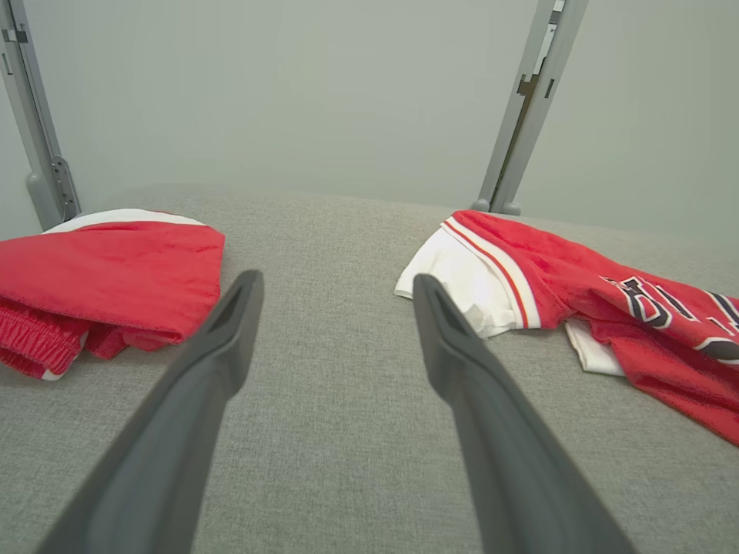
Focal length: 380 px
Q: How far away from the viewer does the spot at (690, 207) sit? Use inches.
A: 35.2 in
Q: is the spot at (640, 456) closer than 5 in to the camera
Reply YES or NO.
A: NO
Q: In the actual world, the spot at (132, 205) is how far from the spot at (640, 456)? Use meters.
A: 0.502 m
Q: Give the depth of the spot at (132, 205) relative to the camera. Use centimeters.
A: 40.4 cm
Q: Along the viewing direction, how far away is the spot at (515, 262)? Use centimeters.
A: 32.7 cm
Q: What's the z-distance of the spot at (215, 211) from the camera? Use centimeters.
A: 39.9 cm
